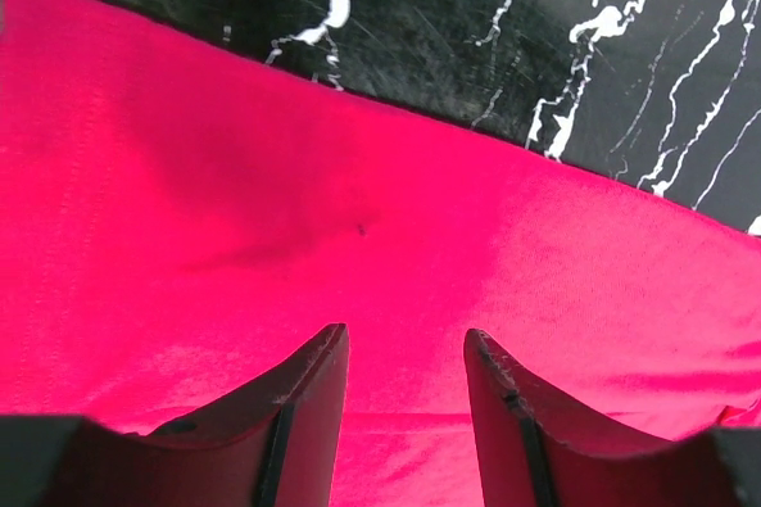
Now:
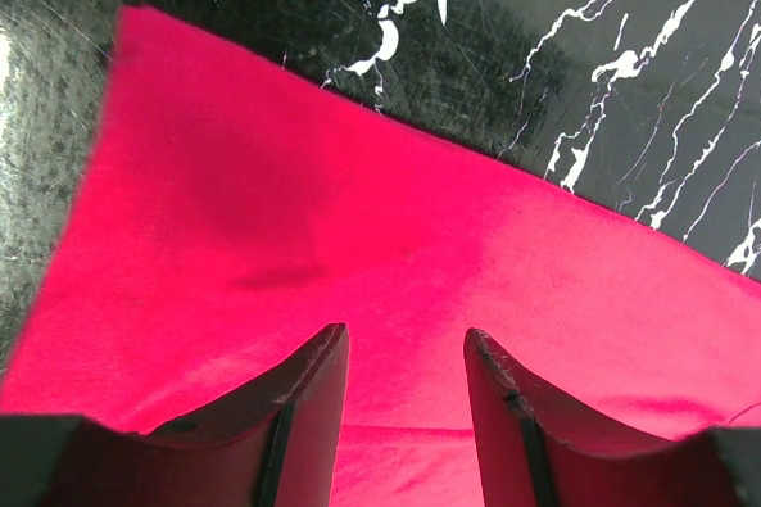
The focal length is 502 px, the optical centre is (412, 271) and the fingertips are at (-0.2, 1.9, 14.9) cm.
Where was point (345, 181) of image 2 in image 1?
[301, 159]
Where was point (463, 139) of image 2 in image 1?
[431, 109]
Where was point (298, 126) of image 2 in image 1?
[245, 100]
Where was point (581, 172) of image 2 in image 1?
[568, 141]
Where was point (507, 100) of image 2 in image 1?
[476, 65]
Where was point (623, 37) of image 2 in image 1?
out of view
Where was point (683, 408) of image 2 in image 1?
[706, 384]
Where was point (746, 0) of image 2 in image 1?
out of view
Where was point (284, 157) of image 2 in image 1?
[233, 133]
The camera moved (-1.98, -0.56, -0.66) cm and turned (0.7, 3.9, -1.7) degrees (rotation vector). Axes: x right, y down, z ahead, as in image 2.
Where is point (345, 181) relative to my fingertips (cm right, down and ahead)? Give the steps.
In image 1: (301, 159)
Lens distortion: small
With the camera's turn undone = (301, 159) rotated by (-0.7, -3.9, 1.7) degrees = (268, 160)
Shift in x = 268 − 345 = -77 px
Pixels from centre = 268 − 412 = -144 px
Depth = (focal length × move right − pixels from centre × move ahead) ÷ shift = (502 × (-1.98) − (-144) × (-0.66)) ÷ (-77) = (-993.96 − 95.04) ÷ (-77) = -1089 ÷ (-77) = 14.1 cm
Right of the camera = (x − centre x) × depth ÷ focal length = (345 − 412) × 14.1 ÷ 502 = -1.9 cm
Down from the camera = (y − centre y) × depth ÷ focal length = (181 − 271) × 14.1 ÷ 502 = -2.5 cm
Offset = (right, down, depth) − fingertips = (-1.9, -2.5, 14.1) − (-0.2, 1.9, 14.9) = (-1.7, -4.4, -0.8) cm
Between the fingers? no
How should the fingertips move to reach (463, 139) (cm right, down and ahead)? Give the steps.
In image 1: (431, 109)
Lens distortion: small
With the camera's turn undone = (431, 109) rotated by (-0.7, -3.9, 1.7) degrees = (402, 116)
Shift in x = 402 − 463 = -61 px
Pixels from centre = 402 − 412 = -10 px
Depth = (focal length × move right − pixels from centre × move ahead) ÷ shift = (502 × (-1.98) − (-10) × (-0.66)) ÷ (-61) = (-993.96 − 6.6) ÷ (-61) = -1000.56 ÷ (-61) = 16.4 cm
Right of the camera = (x − centre x) × depth ÷ focal length = (463 − 412) × 16.4 ÷ 502 = 1.7 cm
Down from the camera = (y − centre y) × depth ÷ focal length = (139 − 271) × 16.4 ÷ 502 = -4.3 cm
Offset = (right, down, depth) − fingertips = (1.7, -4.3, 16.4) − (-0.2, 1.9, 14.9) = (1.9, -6.2, 1.5) cm
Between the fingers? no
